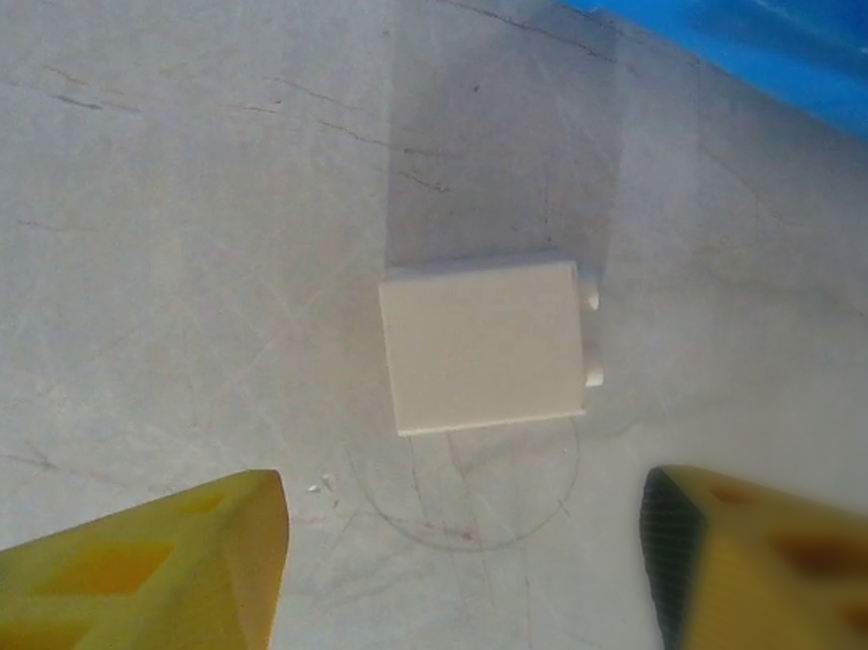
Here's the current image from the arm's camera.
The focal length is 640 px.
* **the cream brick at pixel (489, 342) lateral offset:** right by 0.2 inches
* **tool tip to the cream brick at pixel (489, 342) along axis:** 1.4 inches
